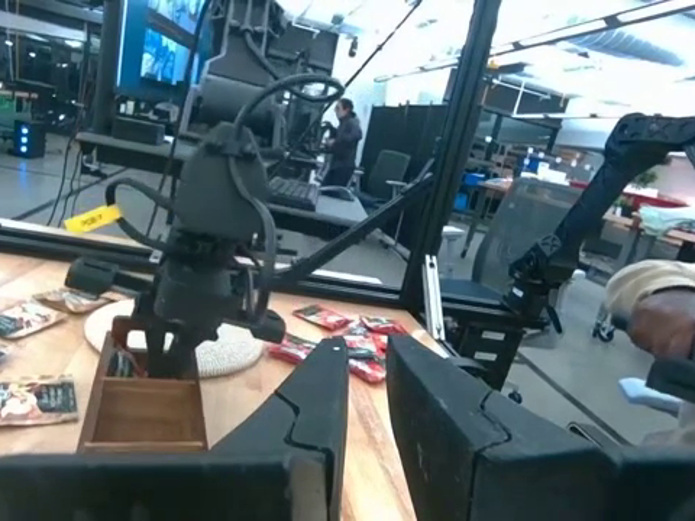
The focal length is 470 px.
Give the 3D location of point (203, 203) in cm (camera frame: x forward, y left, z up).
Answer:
(30.9, 9.7, 3.8)

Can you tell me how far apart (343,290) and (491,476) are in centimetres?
74.9

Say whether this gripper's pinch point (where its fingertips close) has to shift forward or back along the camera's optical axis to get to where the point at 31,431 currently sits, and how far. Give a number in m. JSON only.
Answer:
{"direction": "forward", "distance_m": 0.227}

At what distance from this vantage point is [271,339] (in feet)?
1.302

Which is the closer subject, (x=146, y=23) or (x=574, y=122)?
(x=146, y=23)

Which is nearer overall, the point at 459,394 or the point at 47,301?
the point at 459,394

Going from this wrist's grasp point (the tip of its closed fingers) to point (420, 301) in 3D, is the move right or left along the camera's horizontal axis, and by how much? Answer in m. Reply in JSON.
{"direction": "right", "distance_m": 0.120}

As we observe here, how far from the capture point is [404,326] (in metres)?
0.748

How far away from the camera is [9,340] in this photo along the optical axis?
439 millimetres

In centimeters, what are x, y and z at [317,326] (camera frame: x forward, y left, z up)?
(66.6, 4.3, -9.4)

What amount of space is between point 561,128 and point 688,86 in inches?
47.79

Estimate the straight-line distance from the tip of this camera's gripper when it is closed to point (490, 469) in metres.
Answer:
0.055

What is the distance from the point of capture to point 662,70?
4.699m

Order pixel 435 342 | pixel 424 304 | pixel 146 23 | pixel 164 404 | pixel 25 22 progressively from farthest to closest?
1. pixel 25 22
2. pixel 146 23
3. pixel 424 304
4. pixel 435 342
5. pixel 164 404

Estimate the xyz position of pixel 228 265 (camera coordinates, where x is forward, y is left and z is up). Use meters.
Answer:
(0.352, 0.091, -0.004)

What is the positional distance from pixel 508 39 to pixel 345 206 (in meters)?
4.109

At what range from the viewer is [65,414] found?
359mm

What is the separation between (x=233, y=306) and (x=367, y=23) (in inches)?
189.83

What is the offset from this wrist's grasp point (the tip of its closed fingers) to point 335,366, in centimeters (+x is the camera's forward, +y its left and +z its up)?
(-2.5, 0.6, 0.1)

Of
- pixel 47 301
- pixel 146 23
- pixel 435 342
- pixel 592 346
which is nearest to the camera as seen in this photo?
pixel 47 301

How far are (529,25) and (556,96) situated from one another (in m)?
0.763

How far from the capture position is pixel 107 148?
1136 mm

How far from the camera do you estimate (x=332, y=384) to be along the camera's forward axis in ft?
0.255

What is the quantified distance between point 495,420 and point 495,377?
0.884 m

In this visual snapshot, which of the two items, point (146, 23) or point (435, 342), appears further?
point (146, 23)

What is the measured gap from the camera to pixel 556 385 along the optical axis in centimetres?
262.9

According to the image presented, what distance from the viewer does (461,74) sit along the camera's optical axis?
2.502ft
